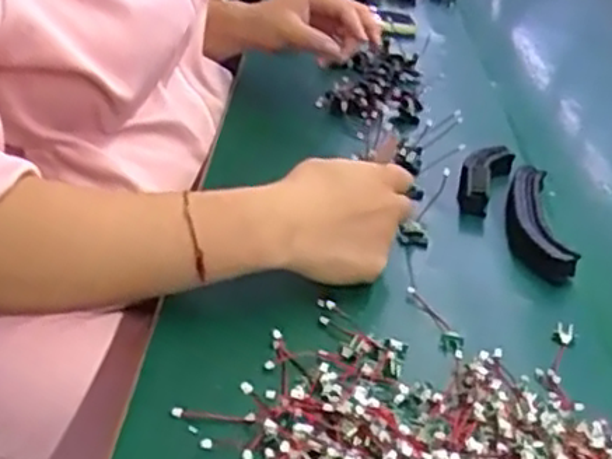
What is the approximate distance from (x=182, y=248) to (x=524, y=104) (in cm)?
88.3

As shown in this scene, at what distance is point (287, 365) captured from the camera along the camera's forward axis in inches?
19.68

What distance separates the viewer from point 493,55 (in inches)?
49.15

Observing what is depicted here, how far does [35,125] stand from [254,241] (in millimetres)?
233

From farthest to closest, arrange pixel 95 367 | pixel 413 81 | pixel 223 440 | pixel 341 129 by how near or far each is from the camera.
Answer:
pixel 413 81, pixel 341 129, pixel 95 367, pixel 223 440

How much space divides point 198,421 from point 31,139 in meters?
0.304

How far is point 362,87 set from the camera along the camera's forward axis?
0.891 m

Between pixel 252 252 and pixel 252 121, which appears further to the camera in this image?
pixel 252 121

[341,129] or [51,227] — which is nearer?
[51,227]

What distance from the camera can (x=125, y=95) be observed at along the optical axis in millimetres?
665

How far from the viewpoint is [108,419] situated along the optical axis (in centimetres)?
68.5

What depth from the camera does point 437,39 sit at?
115.7cm

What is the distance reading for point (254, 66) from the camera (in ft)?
3.105

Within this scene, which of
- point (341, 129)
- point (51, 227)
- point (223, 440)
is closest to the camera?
point (223, 440)

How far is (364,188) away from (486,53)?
0.738 meters

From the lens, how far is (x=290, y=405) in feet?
1.519

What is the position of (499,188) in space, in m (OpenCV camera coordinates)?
(0.186, -0.040, 0.798)

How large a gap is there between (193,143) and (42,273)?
285mm

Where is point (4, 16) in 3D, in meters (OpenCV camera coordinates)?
(-0.206, -0.146, 0.565)

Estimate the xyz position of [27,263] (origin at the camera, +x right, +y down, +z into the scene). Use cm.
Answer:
(-16.8, 2.1, 49.8)

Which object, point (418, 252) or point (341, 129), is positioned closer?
point (418, 252)

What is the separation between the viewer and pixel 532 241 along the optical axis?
0.638 metres

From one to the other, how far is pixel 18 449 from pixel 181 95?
34.0 cm
